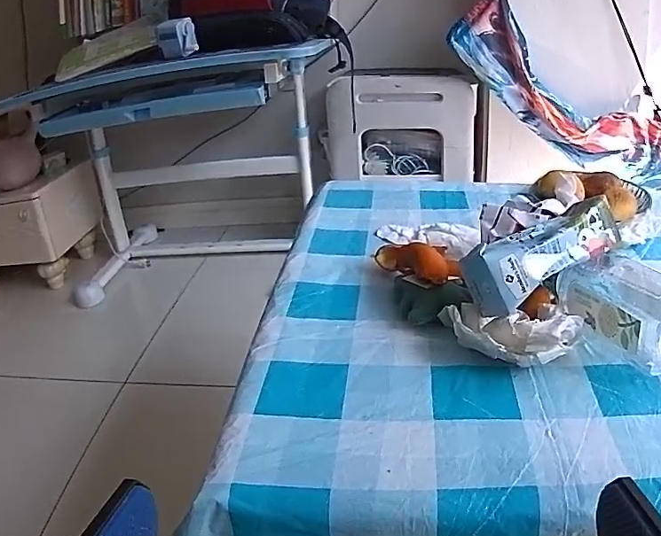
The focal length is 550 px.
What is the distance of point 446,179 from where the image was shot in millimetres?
1319

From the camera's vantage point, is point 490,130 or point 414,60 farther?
point 414,60

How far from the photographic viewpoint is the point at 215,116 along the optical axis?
1532mm

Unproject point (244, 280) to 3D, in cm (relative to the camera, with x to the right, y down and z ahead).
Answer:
(-22.3, 3.0, 140.8)

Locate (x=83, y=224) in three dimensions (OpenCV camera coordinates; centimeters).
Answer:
(-73.7, -14.4, 151.9)

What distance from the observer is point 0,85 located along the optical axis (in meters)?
1.556

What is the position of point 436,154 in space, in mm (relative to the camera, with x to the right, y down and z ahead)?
(256, -284, 1316)

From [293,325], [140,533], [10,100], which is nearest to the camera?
[140,533]

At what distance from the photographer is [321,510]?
10.26 inches

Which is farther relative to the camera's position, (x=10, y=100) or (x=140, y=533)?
(x=10, y=100)

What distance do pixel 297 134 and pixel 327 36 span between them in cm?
28.7

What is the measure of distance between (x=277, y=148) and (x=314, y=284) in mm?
1126

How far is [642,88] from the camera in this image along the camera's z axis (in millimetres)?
1122

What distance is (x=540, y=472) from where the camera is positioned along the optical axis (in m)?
0.264

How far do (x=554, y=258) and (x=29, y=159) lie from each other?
1.452 meters

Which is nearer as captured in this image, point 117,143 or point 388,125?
point 388,125

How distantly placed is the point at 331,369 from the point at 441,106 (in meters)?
1.020

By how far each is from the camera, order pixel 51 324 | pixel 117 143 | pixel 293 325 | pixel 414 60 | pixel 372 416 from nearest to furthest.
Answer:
pixel 372 416 < pixel 293 325 < pixel 51 324 < pixel 414 60 < pixel 117 143

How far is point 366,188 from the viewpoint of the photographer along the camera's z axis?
0.667 m

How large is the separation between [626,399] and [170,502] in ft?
2.339

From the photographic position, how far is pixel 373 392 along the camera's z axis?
34.0 centimetres

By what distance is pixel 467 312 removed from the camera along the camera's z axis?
364 mm

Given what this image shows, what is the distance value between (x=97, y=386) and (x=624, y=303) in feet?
3.388
